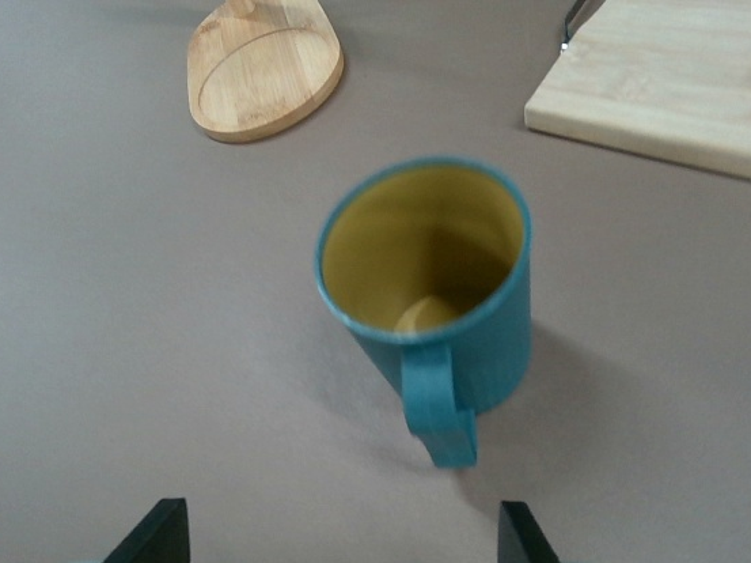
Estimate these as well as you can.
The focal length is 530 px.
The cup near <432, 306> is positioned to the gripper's right.
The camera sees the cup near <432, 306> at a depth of 287 millimeters.
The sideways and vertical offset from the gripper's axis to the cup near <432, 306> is 41 millimeters to the right and 65 millimeters up.
